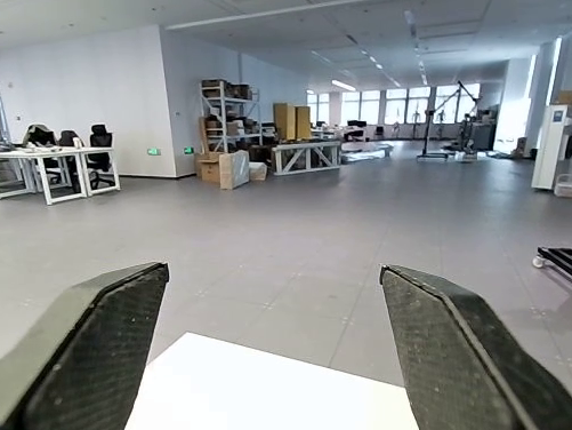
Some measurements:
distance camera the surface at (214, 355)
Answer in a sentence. The distance between the lens and the surface at (214, 355) is 47.8 cm.
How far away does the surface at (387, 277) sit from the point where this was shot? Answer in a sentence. The picture puts the surface at (387, 277) at a depth of 10.1 cm.
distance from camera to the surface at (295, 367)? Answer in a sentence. The estimated depth of the surface at (295, 367) from the camera is 45.2 cm.
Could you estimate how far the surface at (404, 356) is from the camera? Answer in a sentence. In camera coordinates, the surface at (404, 356) has a depth of 8.7 cm.
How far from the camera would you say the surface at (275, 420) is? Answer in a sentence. From where the picture was taken, the surface at (275, 420) is about 36.7 cm away.
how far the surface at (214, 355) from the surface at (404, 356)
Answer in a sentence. A straight line from the surface at (214, 355) to the surface at (404, 356) would be 44.4 cm long.
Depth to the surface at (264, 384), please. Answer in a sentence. In camera coordinates, the surface at (264, 384) has a depth of 42.1 cm.
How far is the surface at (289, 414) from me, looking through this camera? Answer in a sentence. The z-distance from the camera to the surface at (289, 414) is 37.4 cm.
